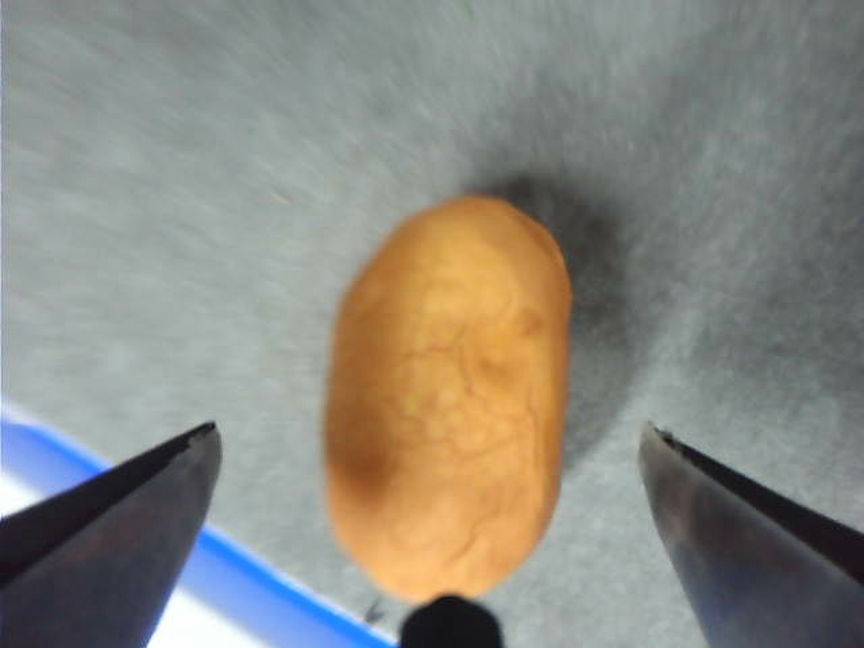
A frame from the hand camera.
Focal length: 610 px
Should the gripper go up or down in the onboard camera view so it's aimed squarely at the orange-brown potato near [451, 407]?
up
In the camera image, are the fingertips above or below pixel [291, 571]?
above
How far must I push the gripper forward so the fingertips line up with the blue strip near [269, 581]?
0.053 meters
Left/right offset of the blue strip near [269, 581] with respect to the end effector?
0.058 meters to the left
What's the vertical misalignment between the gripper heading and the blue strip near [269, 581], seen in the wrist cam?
0.080 meters down
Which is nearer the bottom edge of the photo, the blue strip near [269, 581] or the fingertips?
the blue strip near [269, 581]
